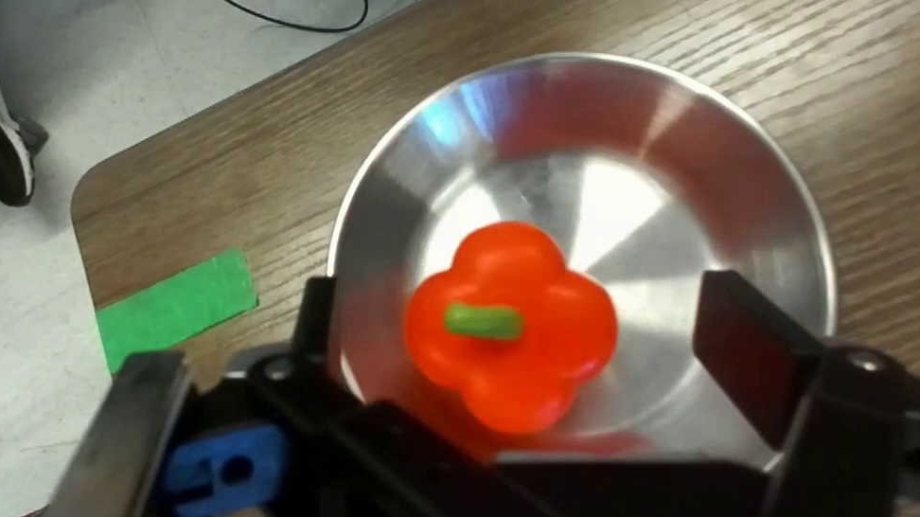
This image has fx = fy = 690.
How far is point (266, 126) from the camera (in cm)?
25.4
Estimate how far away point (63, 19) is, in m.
1.097
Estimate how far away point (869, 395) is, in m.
0.107
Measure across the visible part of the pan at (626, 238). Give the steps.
True span ≈ 13.6 cm
Opposite edges: (330, 251), (832, 263)
Span in pixels = √((832 − 330)² + (263 − 251)²) = 502 px
